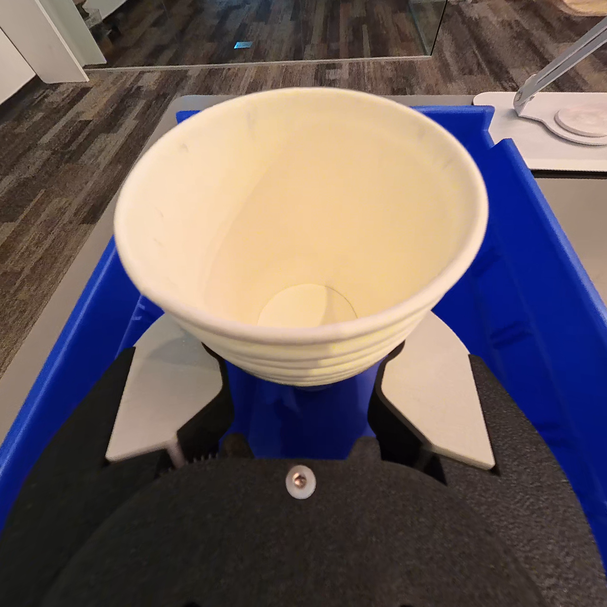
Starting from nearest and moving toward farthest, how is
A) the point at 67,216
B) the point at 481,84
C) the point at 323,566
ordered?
the point at 323,566
the point at 67,216
the point at 481,84

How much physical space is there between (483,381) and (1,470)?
0.156 meters

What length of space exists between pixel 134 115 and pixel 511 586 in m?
2.579

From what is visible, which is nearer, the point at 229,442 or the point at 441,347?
the point at 229,442

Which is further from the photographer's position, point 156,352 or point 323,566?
point 156,352

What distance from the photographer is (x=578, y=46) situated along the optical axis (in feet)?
0.787

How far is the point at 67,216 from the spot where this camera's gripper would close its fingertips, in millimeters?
1803

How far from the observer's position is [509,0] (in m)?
2.438

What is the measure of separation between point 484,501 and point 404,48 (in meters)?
3.041

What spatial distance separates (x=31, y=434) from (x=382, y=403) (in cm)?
12.3

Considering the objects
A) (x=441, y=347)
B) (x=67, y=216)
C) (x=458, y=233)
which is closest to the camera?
(x=458, y=233)

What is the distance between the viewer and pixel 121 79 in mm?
2115

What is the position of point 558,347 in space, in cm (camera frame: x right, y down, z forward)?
(11.1, 1.9, 11.1)

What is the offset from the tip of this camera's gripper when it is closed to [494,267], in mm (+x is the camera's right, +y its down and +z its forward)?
(113, -13, 5)

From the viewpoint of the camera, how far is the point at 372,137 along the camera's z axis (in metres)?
0.093

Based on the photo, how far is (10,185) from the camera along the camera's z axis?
59.54 inches

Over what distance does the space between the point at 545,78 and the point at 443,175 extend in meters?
0.359

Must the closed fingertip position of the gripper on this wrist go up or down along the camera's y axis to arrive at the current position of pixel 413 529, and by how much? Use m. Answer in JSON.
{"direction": "down", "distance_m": 0.046}

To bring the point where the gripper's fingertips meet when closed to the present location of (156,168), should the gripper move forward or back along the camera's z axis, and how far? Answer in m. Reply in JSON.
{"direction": "back", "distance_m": 0.066}

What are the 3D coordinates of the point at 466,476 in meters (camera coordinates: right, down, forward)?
(0.035, 0.037, 0.055)

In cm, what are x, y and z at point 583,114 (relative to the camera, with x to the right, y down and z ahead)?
(33.7, -22.7, 30.7)

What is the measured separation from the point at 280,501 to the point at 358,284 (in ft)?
0.318

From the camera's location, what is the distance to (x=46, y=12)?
179.9cm

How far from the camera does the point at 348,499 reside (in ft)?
0.155

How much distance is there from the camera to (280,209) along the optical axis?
116 millimetres

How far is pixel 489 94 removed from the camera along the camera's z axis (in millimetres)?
354

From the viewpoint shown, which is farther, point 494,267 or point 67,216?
point 67,216
